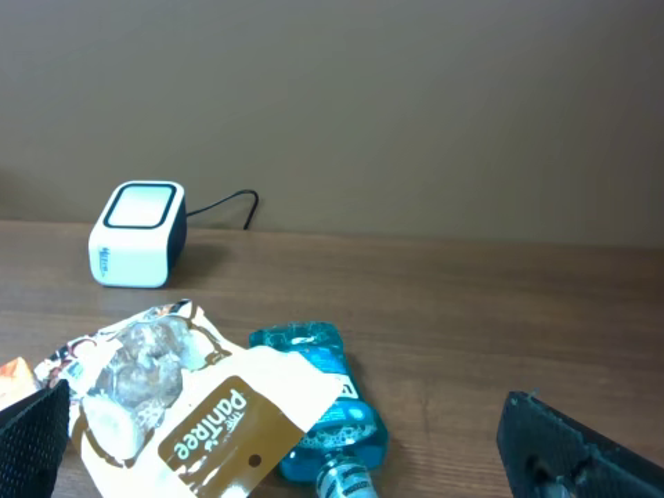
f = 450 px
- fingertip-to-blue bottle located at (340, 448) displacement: right: 3.4cm; down: 15.2cm; forward: 12.4cm
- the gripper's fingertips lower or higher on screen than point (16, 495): higher
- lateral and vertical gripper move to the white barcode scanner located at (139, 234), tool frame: left: 15.9cm; down: 11.7cm
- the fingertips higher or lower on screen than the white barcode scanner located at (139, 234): lower
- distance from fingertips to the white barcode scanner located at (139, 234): 42.2cm
